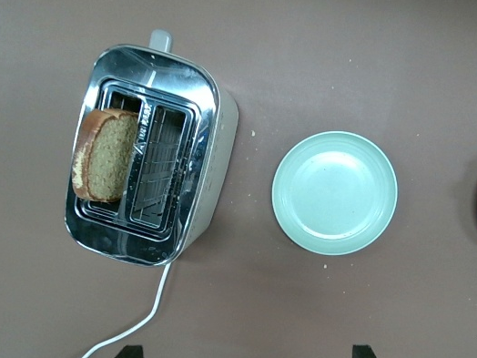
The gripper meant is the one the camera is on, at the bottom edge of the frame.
With respect to the fingers, the slice at column 107, row 133 is located on the left.
Measured along the approach axis, the fingertips are short of the mint-green plate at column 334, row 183 by 42 centimeters.
In the gripper's frame, the toaster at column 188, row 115 sits relative to its pointing line, up or down, at 16 centimeters up.
The slice at column 107, row 133 lies ahead of the gripper tips, along the gripper axis, by 22 centimeters.
To center on the mint-green plate, the arm must translate right.
